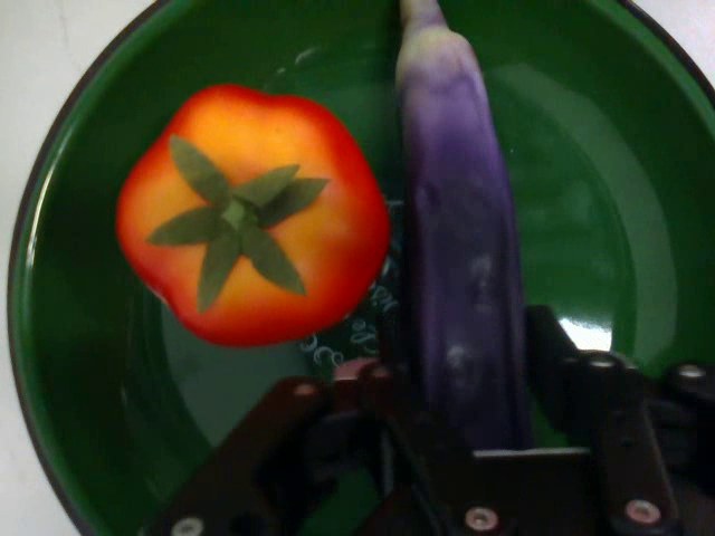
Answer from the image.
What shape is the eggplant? It is long and slender.
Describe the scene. A tomato and a purple eggplant lie in a green dish with a dark rim on a pale surface. The dark gripper reaches in from the bottom, with its fingers around the lower part of the eggplant.
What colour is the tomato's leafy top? It is green.
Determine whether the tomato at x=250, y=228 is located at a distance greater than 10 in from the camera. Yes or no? no
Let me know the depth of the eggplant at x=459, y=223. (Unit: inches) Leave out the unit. 6.8
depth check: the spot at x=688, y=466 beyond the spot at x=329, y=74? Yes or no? no
